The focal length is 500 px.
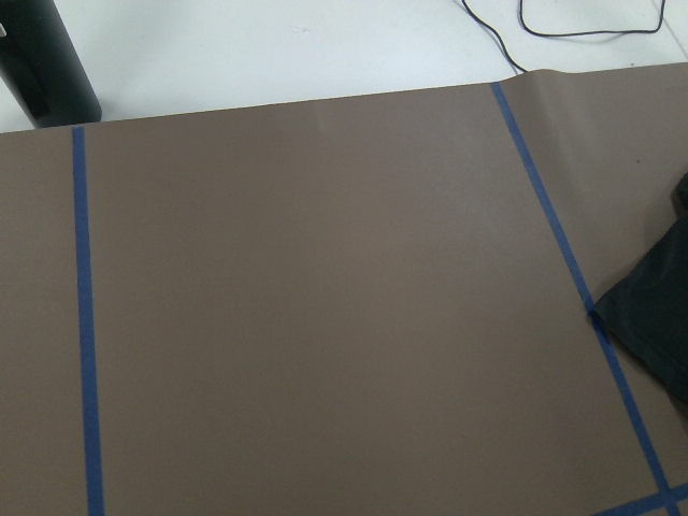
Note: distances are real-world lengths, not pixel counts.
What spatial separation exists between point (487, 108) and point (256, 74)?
0.930ft

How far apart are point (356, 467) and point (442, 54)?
1.768ft

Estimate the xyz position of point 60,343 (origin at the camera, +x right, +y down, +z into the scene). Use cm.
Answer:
(-20.6, 6.0, 36.2)

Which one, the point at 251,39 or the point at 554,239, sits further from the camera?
the point at 251,39

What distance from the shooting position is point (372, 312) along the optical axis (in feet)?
1.326

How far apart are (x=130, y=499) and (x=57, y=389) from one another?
0.092 metres

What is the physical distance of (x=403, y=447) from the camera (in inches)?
14.45

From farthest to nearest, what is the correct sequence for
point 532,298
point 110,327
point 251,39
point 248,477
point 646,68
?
point 251,39 > point 646,68 > point 532,298 > point 110,327 > point 248,477

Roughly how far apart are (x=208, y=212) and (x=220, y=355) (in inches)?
4.78

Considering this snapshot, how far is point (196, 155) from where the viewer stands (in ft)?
1.433

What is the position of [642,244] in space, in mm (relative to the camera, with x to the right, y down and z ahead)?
(278, -15, 467)

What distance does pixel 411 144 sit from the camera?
0.473 m

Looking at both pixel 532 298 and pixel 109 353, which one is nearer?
pixel 109 353

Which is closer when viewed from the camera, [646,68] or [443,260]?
[443,260]

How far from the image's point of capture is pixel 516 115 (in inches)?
19.82

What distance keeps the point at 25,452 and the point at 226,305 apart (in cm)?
16.3

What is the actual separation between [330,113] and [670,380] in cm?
37.7

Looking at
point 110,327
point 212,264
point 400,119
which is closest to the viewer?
point 110,327

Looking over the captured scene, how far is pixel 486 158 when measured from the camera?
1.571 feet

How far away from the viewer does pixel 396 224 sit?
43.8 cm

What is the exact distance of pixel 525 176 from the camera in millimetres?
477

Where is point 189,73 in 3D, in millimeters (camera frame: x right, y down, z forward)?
(-185, -224, 599)

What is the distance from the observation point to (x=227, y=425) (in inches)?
14.03
